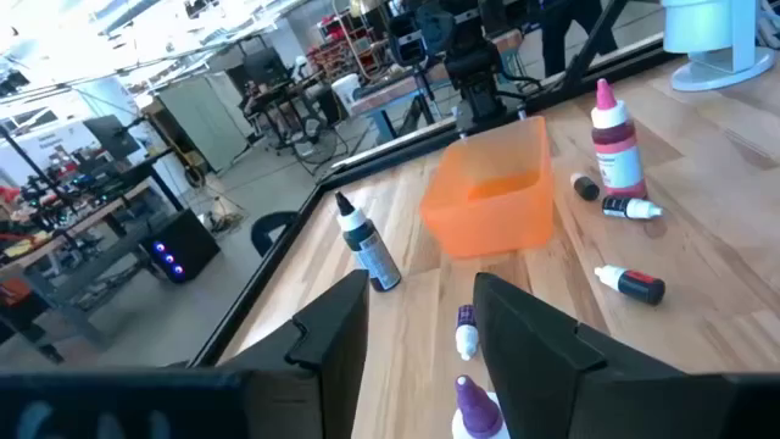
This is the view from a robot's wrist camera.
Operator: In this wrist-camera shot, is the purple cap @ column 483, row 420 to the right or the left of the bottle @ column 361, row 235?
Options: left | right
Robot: right
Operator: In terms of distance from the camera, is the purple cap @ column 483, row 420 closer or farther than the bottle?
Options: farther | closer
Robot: closer
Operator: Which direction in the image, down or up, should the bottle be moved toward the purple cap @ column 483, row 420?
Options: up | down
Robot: down
